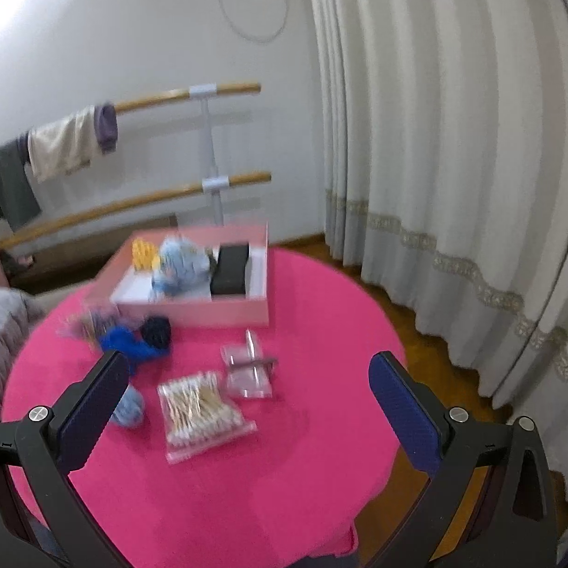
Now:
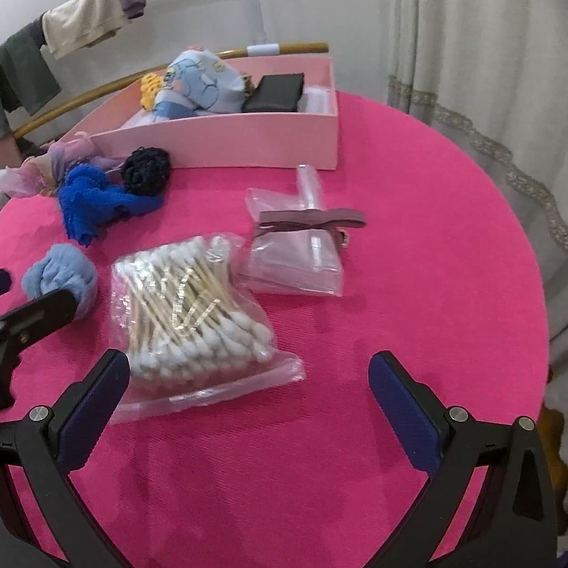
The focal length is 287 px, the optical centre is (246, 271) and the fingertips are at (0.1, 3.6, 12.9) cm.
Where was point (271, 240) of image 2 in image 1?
[236, 373]
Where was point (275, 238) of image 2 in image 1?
[238, 372]
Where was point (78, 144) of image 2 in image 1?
[109, 310]
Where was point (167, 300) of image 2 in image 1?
[191, 404]
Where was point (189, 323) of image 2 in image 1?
[204, 412]
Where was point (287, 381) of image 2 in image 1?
[250, 432]
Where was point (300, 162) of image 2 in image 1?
[247, 326]
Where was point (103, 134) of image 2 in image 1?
[124, 303]
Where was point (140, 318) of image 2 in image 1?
[178, 414]
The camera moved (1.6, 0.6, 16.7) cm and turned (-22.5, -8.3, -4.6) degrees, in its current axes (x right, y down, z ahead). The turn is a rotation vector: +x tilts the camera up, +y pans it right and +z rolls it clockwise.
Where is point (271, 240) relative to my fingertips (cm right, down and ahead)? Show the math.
Match in image 1: (236, 373)
Lens distortion: too large to triangulate
Depth ≈ 14.1 cm
Right of the camera = (x - centre x) * depth / focal length = (271 - 246) * 14.1 / 287 = 1.2 cm
Down from the camera = (y - centre y) * depth / focal length = (240 - 271) * 14.1 / 287 = -1.5 cm
Offset = (right, down, depth) - fingertips = (1.2, -1.5, 14.1) - (0.1, 3.6, 12.9) = (1.1, -5.1, 1.2) cm
If I closed now, would that point be between the fingertips? no
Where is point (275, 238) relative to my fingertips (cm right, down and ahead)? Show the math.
Match in image 1: (238, 372)
Lens distortion: too large to triangulate
Depth ≈ 14.1 cm
Right of the camera = (x - centre x) * depth / focal length = (275 - 246) * 14.1 / 287 = 1.4 cm
Down from the camera = (y - centre y) * depth / focal length = (238 - 271) * 14.1 / 287 = -1.6 cm
Offset = (right, down, depth) - fingertips = (1.4, -1.6, 14.1) - (0.1, 3.6, 12.9) = (1.3, -5.2, 1.2) cm
If I closed now, would that point be between the fingertips? no
